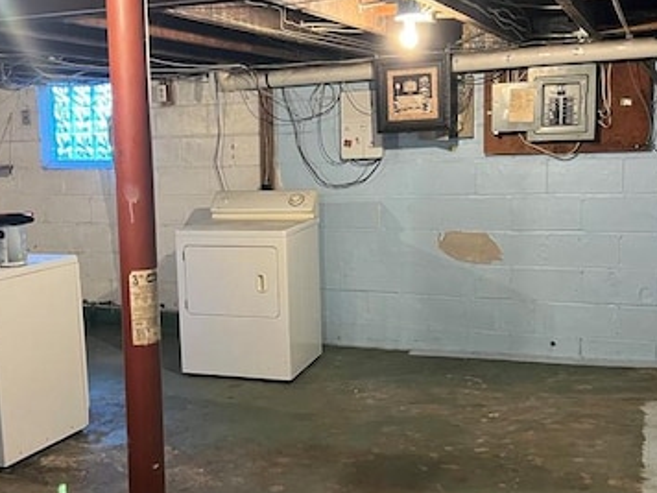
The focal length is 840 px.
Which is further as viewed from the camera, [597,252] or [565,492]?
[597,252]

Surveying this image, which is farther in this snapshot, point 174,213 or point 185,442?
point 174,213

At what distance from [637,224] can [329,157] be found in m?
1.92

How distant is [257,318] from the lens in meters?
4.91

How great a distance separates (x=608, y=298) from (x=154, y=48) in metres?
3.02

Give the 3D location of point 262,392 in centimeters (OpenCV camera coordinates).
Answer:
(-38, 83, 479)

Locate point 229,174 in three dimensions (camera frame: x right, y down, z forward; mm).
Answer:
(-698, -507, 5907)

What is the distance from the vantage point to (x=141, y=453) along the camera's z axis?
1.86m

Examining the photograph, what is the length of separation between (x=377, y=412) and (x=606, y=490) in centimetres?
129

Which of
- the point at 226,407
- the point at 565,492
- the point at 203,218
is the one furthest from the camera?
the point at 203,218

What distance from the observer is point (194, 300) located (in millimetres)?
5019

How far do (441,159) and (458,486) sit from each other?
246 cm

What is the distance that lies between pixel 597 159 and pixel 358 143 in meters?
1.43

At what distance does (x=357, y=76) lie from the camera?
531 cm

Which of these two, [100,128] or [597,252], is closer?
[597,252]

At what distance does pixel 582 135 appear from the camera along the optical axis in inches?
198

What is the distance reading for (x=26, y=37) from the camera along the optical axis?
399 centimetres

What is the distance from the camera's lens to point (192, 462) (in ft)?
12.4

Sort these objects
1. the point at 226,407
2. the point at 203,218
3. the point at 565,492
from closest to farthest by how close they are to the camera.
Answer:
the point at 565,492 → the point at 226,407 → the point at 203,218

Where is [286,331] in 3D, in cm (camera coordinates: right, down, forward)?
(-24, 49, 488)

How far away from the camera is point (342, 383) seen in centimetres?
495

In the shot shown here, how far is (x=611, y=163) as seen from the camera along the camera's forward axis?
16.8 ft

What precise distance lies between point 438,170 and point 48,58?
2.49m
